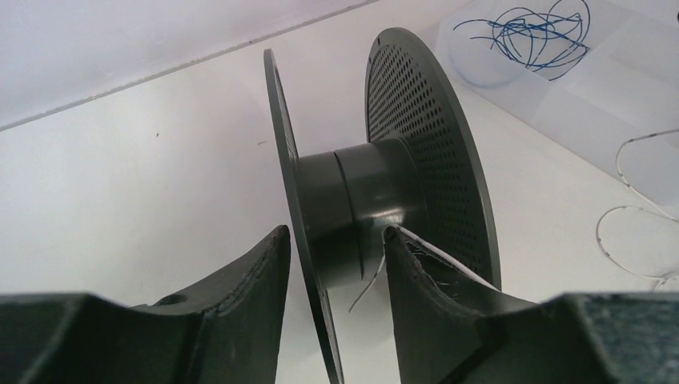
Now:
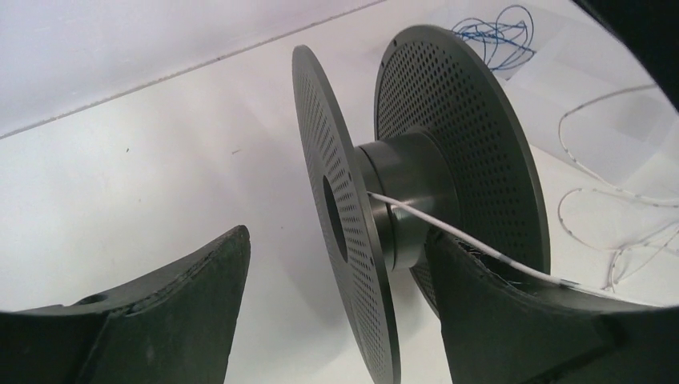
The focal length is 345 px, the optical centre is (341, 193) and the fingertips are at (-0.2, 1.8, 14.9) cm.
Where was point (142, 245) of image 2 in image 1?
[165, 232]
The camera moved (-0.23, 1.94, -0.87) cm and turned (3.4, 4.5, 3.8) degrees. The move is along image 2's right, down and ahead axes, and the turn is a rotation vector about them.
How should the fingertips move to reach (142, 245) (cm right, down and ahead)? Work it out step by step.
In image 1: (165, 232)
Lens distortion: small
Corrected for the turn = (165, 232) rotated by (-3.4, -4.5, -3.8) degrees = (131, 268)
Parallax in y = 268 - 245 = 23 px
Pixels from centre = 268 - 193 = 75 px
Depth = (focal length × move down - pixels from centre × move ahead) / parallax = (345 × 1.94 - 75 × (-0.87)) / 23 = (669.3 - (-65.25)) / 23 = 734.55 / 23 = 31.9 cm
Right of the camera = (x - centre x) × depth / focal length = (142 - 341) × 31.9 / 345 = -18.4 cm
Down from the camera = (y - centre y) × depth / focal length = (245 - 193) × 31.9 / 345 = 4.8 cm
From the fingertips = (right, down, depth) - fingertips = (-18.4, 4.8, 31.9) - (-0.2, 1.8, 14.9) = (-18.2, 3.0, 17.0) cm
Is that point where the fingertips would close? no
